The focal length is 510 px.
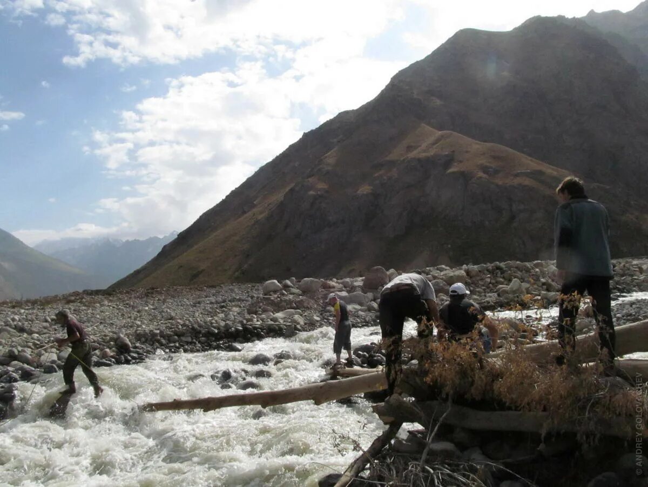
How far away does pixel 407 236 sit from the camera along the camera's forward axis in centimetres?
7975

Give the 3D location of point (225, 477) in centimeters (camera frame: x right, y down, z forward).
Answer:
(-163, 388, 852)

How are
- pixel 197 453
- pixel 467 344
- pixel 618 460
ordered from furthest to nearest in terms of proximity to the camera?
pixel 197 453, pixel 467 344, pixel 618 460

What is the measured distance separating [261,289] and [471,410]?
29.7 m

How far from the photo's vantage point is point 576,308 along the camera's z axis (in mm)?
6414

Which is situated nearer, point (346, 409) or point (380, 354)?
point (346, 409)

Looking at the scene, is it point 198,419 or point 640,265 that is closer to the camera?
point 198,419

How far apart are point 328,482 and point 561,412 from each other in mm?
3317

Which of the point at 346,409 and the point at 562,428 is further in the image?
the point at 346,409

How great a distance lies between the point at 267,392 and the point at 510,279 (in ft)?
81.0

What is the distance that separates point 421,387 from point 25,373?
12340 millimetres

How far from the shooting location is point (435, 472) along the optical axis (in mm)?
5898

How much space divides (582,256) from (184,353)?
15.5 metres

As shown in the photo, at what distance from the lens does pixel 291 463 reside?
28.7ft

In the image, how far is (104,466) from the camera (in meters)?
9.28

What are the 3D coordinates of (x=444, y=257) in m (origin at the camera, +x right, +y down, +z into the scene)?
(16.85, 1.89, 72.00)

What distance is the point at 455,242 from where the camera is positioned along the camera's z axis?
242ft

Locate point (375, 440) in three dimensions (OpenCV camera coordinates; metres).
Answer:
(0.70, 2.71, 7.07)

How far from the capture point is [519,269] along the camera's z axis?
106ft

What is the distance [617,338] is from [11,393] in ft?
41.4

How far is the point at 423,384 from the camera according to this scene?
7223 millimetres

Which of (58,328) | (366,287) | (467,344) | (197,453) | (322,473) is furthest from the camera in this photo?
(366,287)

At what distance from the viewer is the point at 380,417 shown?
7.39 meters
